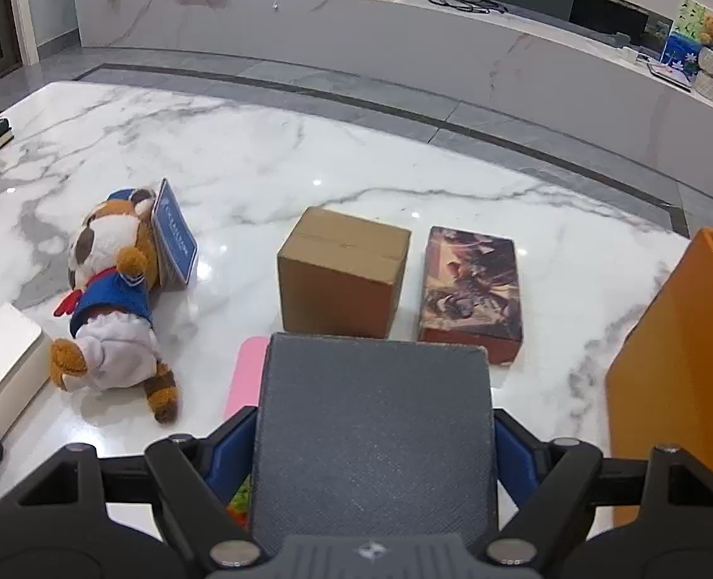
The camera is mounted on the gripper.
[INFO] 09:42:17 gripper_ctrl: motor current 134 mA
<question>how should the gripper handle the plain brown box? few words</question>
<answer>Grip opposite sides gently, don't crush it.</answer>
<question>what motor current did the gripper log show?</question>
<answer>The log shows a motor current of 134 mA.</answer>
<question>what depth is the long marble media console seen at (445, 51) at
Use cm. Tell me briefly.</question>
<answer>Depth: 138.1 centimeters.</answer>
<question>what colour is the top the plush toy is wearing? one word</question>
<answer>Blue</answer>
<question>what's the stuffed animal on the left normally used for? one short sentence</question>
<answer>It's a soft toy for playing with or cuddling.</answer>
